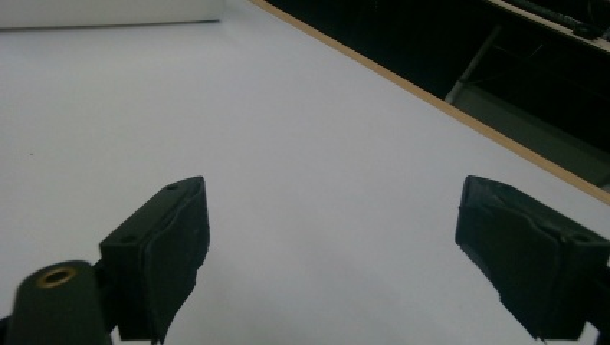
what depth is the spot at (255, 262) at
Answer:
Roughly 6.7 inches.
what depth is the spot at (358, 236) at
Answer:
Roughly 8.1 inches.
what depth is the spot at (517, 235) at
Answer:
Roughly 2.9 inches.
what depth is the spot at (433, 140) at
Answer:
Roughly 13.3 inches.
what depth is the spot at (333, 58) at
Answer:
Roughly 17.1 inches.
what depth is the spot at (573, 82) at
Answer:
Roughly 54.8 inches.
